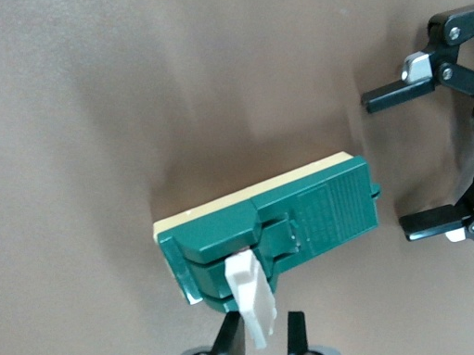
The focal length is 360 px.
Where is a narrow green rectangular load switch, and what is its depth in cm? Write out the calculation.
Location: (309, 209)
Endpoints: (174, 274), (377, 197)
Apparent span = √((377 - 174)² + (274 - 197)²) = 217 px
Physical span ≈ 11.8 cm
Distance = focal length × physical span / apparent span = 360 × 11.8 / 217 = 19.6 cm
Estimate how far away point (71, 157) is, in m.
0.171
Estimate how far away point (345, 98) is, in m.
0.207
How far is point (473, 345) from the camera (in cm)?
32.9
